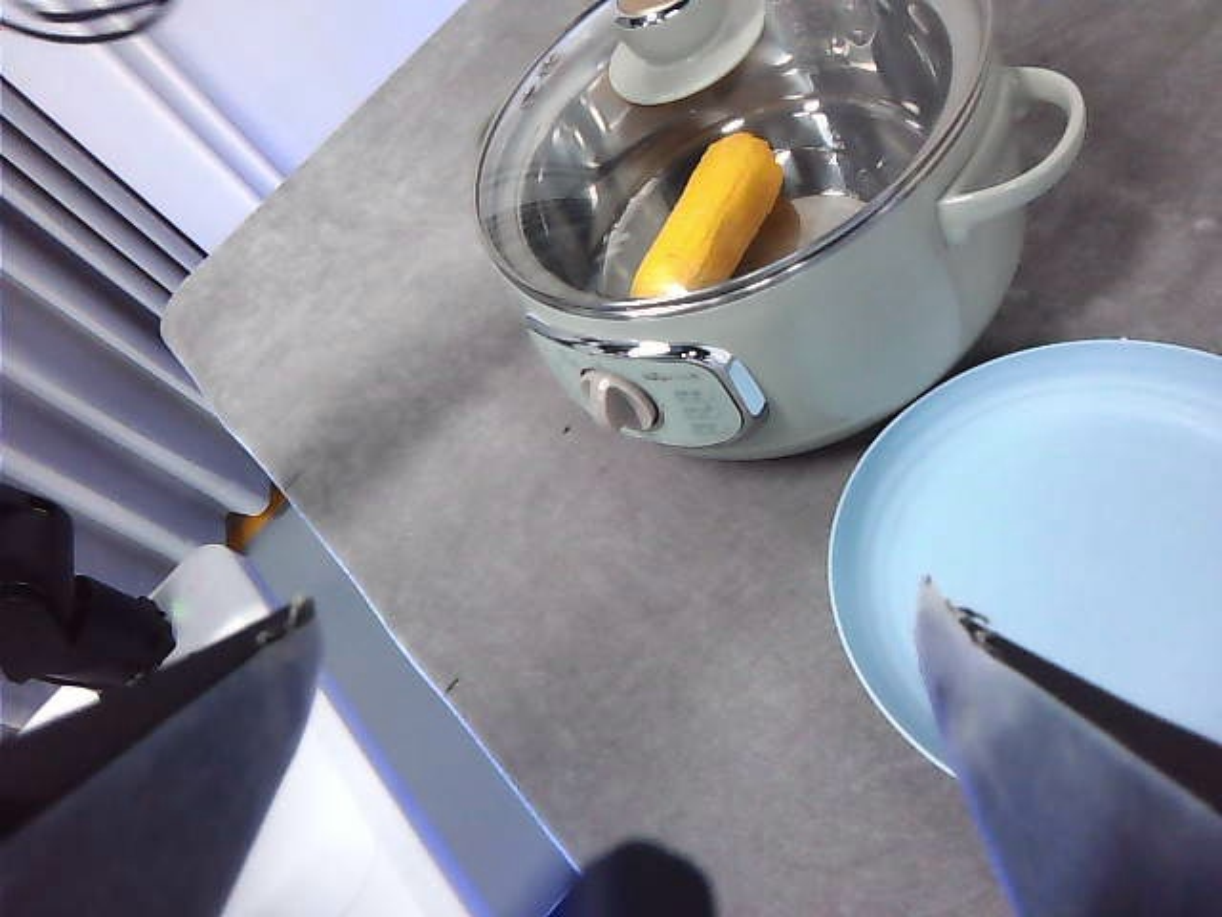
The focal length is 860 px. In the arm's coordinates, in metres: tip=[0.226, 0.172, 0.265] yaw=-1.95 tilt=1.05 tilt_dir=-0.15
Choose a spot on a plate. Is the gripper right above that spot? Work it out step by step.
Plate: pixel (1070, 535)
Where the gripper would land: (867, 900)
Error right in the image: about 0.104 m
Error up in the image: about 0.126 m
Image right, in the arm's axes = (cos(yaw), sin(yaw)) = (cos(-1.95), sin(-1.95)) = (-0.370, -0.929)
Image up, in the arm's axes = (-sin(yaw), cos(yaw)) = (0.929, -0.370)
Move = error right * image right + error up * image up = 0.104 * (-0.370, -0.929) + 0.126 * (0.929, -0.370) = (0.079, -0.143) m
New position = tip + move = (0.226, 0.172) + (0.079, -0.143) = (0.305, 0.029) m
Distance to move = sqrt(0.079^2 + (-0.143)^2) = 0.163 m
Lined up (within 0.02 m)? 0.163 >= 0.02, so no
